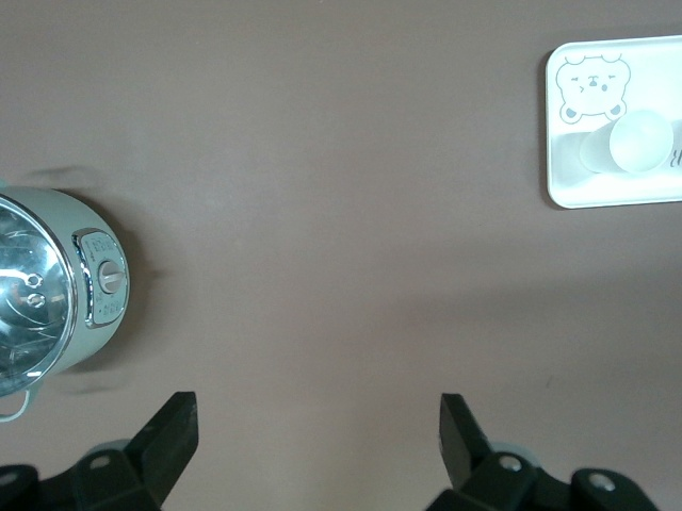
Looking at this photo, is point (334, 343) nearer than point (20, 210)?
No

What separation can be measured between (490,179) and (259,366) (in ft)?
1.398

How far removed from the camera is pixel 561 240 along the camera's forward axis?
588 millimetres

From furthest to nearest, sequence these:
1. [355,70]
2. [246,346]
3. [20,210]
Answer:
[246,346] > [355,70] > [20,210]

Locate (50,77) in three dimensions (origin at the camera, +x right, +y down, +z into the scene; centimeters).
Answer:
(-39.9, -24.9, 55.7)

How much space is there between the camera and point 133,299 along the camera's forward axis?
1.937 feet

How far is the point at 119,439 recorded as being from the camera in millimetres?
612

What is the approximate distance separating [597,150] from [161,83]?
23.36 inches

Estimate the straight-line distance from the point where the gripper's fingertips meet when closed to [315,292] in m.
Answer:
0.429

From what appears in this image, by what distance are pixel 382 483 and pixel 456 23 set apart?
672 mm

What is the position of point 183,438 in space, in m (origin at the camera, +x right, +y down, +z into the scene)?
(-0.055, 0.061, 0.140)

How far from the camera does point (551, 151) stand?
0.572 meters

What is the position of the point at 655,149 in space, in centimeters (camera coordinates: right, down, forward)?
(37.6, -13.4, 49.4)

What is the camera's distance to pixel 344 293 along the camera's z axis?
1.944ft

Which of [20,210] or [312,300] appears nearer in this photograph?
[20,210]

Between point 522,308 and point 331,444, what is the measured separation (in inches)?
13.64

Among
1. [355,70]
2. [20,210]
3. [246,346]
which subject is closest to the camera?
[20,210]

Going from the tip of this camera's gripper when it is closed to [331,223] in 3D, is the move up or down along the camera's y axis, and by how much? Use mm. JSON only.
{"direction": "up", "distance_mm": 114}

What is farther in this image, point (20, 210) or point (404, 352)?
point (404, 352)

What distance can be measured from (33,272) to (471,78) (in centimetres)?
60.5

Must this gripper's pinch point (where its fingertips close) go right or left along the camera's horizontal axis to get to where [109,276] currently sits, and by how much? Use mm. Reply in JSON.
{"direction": "left", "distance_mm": 275}

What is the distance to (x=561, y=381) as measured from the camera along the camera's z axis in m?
0.610

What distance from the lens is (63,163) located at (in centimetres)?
56.9

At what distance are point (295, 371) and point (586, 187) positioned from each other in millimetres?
490

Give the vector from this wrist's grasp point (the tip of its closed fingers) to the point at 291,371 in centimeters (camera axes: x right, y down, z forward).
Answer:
(-6.7, 10.0, 44.0)

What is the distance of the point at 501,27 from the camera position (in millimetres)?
557

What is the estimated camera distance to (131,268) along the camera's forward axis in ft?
1.922
